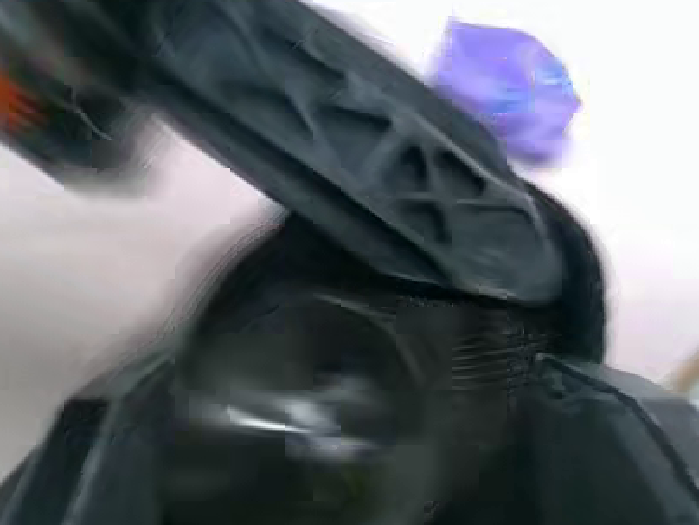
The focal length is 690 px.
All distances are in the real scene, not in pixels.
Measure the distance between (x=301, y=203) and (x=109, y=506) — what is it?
0.052 meters

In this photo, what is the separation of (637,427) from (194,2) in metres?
0.080

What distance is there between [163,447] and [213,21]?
61 mm

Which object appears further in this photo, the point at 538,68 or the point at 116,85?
the point at 538,68

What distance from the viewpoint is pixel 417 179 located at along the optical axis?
10.2 centimetres

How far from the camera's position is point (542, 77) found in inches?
18.79

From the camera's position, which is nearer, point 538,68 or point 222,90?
point 222,90

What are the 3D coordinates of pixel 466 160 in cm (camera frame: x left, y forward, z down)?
(-1.7, 10.2, -1.5)

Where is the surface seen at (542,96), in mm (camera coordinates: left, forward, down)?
(-128, 476, -111)

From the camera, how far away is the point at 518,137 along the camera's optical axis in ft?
1.595

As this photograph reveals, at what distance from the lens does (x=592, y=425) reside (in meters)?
0.079

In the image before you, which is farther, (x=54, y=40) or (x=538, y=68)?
(x=538, y=68)

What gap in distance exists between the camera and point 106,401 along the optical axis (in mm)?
73

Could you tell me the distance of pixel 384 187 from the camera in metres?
0.100

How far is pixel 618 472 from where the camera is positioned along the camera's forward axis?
0.242 ft

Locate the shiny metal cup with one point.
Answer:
(286, 463)

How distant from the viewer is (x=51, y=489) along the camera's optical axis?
61mm

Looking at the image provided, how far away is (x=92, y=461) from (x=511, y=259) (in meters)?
0.069
